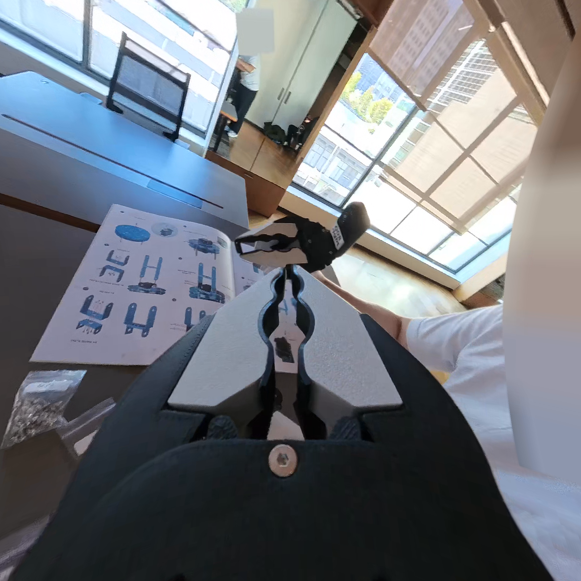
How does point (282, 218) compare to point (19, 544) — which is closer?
point (19, 544)

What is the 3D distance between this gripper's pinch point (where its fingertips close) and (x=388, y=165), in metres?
4.17

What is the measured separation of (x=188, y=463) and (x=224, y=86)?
3241 mm

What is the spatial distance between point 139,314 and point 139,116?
2.17 meters

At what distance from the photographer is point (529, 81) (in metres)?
2.91

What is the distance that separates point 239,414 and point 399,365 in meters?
0.05

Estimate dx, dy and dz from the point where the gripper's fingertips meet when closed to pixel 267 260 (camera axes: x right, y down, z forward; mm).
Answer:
(-32, -26, 183)

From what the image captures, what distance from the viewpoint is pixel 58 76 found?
7.145 feet

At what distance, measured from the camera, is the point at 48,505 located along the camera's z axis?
173 mm

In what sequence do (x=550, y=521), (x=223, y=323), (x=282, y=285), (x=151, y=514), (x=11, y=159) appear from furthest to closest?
(x=11, y=159), (x=550, y=521), (x=282, y=285), (x=223, y=323), (x=151, y=514)

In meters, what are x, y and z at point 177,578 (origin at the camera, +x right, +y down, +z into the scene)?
(-0.017, 0.044, 0.037)

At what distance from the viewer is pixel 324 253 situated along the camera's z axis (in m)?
0.39

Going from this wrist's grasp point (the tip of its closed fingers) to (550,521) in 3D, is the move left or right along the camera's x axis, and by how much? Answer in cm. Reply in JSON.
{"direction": "right", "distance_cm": 26.0}

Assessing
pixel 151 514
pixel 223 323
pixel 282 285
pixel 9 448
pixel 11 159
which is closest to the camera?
pixel 151 514

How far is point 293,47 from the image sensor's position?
2.53 metres

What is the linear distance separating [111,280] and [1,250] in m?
0.10

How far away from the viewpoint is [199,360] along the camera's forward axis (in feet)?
0.25

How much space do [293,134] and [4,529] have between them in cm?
339.5

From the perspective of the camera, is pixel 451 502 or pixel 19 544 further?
pixel 19 544

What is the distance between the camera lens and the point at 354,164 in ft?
11.61

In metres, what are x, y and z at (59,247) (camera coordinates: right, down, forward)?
(-0.289, -0.053, 0.306)

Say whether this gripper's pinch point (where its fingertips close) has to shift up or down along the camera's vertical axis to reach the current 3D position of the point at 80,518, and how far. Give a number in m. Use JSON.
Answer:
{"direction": "down", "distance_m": 0.057}

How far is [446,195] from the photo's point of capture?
13.336 feet

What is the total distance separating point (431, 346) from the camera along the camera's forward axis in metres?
0.45

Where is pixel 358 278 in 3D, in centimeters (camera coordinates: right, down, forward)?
(95.0, -17.1, 340.7)

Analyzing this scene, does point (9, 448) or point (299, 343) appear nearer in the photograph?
point (9, 448)

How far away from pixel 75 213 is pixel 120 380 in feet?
0.88
